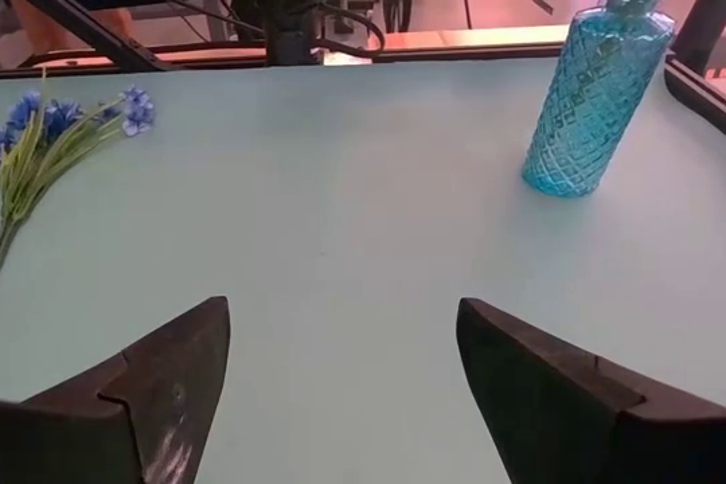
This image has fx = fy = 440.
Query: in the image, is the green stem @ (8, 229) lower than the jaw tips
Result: No.
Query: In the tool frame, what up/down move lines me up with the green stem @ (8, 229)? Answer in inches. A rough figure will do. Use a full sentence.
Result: The TCP, moving up or down in the end effector's frame to center on the green stem @ (8, 229), needs to go 2 in down.
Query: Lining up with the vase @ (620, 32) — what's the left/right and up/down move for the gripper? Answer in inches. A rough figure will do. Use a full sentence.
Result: The planar move that aligns the end effector with the vase is 7 in right and 3 in up.
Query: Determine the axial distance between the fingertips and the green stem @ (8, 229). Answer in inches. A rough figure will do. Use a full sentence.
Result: In the gripper's forward direction, the gap from the tips to the green stem @ (8, 229) measures 8 in.
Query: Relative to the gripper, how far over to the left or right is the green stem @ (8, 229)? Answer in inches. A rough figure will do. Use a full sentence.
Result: The left/right displacement of the green stem @ (8, 229) relative to the tool tip is 9 in left.
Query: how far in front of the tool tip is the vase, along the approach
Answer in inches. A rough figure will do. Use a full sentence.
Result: The axial distance from the jaws to the vase is 7 in.
